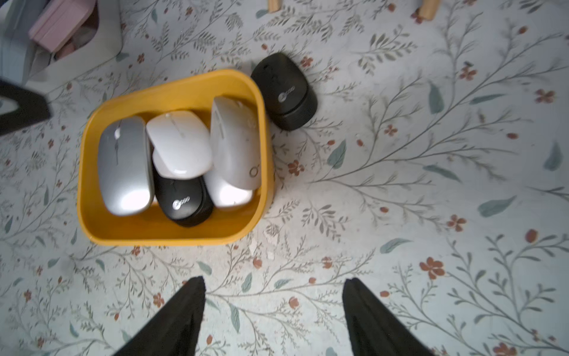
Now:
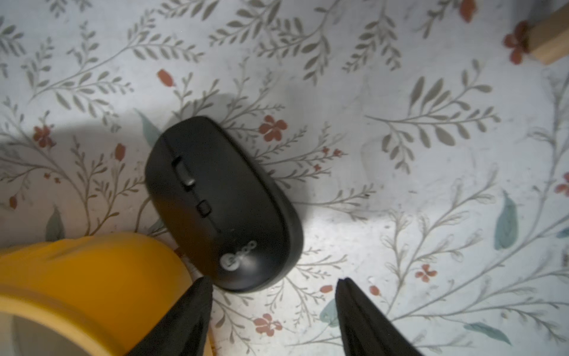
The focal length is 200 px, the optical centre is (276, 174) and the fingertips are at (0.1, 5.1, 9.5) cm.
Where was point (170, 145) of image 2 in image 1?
[264, 61]
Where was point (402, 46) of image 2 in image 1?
[364, 24]
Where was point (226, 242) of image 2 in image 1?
[282, 88]
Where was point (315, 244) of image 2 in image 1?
[325, 115]
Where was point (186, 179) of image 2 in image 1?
[269, 71]
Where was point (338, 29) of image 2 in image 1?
[336, 21]
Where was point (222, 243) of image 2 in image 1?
[280, 89]
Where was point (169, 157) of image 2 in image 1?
[263, 66]
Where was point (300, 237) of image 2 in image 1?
[316, 109]
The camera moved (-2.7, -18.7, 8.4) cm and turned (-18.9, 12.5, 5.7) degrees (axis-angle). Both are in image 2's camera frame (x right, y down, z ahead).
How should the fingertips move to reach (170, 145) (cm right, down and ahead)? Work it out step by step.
Same point in image 1: (264, 61)
Lens distortion: small, but non-square pixels can throw off triangulation
Depth ≈ 10.3 cm
Right of the camera = (x - centre x) × depth / focal length = (170 - 276) × 10.3 / 200 = -5.5 cm
Down from the camera = (y - centre y) × depth / focal length = (145 - 174) × 10.3 / 200 = -1.5 cm
From the fingertips = (right, down, depth) - fingertips = (-5.5, -1.5, 10.3) - (0.1, 5.1, 9.5) = (-5.6, -6.6, 0.8) cm
Between the fingers? no
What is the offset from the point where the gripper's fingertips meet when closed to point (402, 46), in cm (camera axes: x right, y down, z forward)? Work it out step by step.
Same point in image 1: (364, 24)
Lens distortion: small, but non-square pixels can throw off triangulation
Depth ≈ 10.4 cm
Right of the camera ≈ 6.6 cm
Down from the camera ≈ -6.2 cm
From the fingertips = (right, down, depth) - fingertips = (6.6, -6.2, 10.4) - (0.1, 5.1, 9.5) = (6.5, -11.3, 0.9) cm
Between the fingers? no
